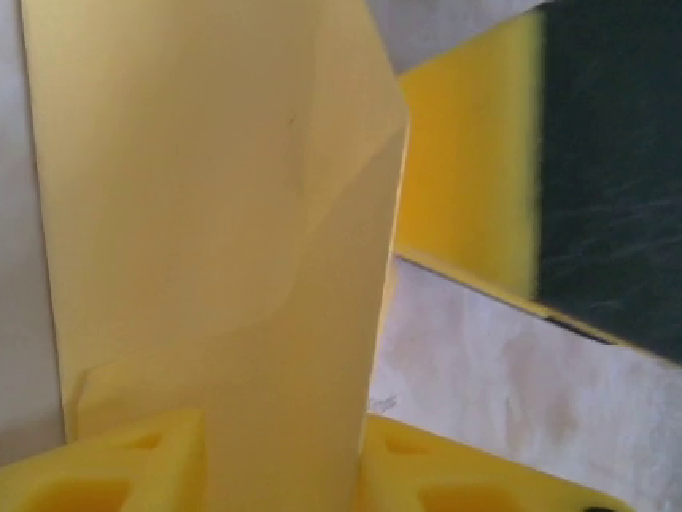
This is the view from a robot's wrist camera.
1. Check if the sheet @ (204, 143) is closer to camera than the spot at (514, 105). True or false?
false
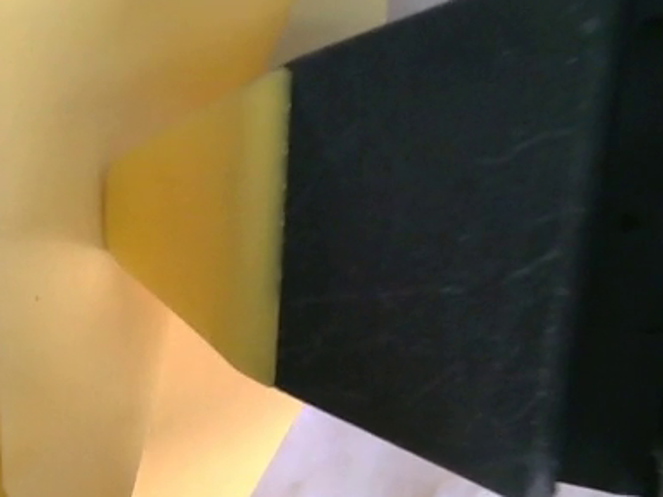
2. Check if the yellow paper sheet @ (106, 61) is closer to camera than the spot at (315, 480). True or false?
true
